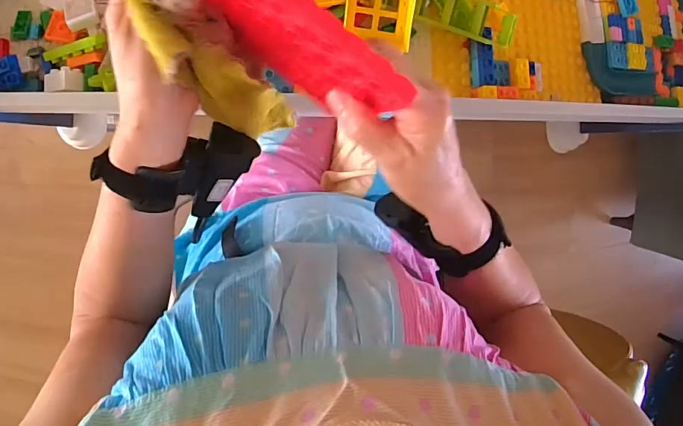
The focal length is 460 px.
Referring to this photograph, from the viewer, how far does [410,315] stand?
0.28 m

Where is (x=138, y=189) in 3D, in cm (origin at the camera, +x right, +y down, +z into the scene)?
(-13.3, -1.4, 28.2)

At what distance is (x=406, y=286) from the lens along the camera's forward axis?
0.30 metres

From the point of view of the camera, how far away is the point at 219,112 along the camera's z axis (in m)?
0.30

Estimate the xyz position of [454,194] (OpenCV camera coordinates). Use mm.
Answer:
(73, -9, 289)

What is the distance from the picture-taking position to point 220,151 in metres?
0.32

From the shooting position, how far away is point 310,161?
560 mm

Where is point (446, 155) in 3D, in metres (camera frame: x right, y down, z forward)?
(0.062, -0.031, 0.263)

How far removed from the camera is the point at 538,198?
3.976ft

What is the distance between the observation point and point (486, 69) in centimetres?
45.4

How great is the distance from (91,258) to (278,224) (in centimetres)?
18.6

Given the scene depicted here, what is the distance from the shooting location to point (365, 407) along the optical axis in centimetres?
20.8

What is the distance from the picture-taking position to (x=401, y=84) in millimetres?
214
